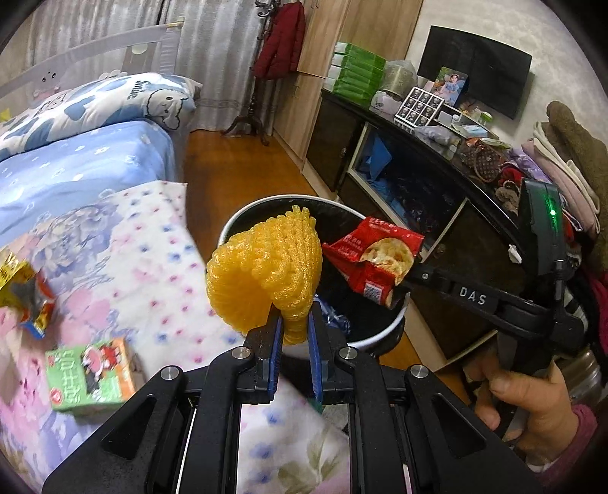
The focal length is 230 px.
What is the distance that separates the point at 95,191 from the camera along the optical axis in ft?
0.98

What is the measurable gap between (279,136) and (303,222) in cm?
212.2

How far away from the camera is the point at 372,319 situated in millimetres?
256

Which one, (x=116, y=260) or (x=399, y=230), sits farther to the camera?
(x=116, y=260)

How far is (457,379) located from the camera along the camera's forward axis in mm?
733

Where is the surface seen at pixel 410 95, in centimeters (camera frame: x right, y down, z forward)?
(67.8, -88.8, 100.5)

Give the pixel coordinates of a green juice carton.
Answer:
(89, 374)

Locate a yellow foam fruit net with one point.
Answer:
(266, 273)

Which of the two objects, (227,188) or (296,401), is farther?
(227,188)

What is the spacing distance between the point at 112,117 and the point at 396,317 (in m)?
0.92

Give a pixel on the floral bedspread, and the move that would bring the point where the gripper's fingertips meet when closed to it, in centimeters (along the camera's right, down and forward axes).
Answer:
[152,258], offset (-14.6, -2.6, 8.3)

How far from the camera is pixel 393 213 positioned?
0.92 m

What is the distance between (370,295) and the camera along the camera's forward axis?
0.564 ft

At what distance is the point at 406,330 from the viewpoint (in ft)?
2.85

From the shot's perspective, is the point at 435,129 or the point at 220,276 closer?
the point at 220,276

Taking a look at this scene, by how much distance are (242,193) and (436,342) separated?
1.25 meters

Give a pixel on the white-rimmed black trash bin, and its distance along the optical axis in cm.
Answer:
(243,216), 25.3 cm

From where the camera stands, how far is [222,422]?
0.147 feet

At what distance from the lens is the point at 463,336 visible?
607 millimetres

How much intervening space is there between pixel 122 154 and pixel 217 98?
182.6cm

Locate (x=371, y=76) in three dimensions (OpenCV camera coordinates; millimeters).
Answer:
(492, -1073, 1104)
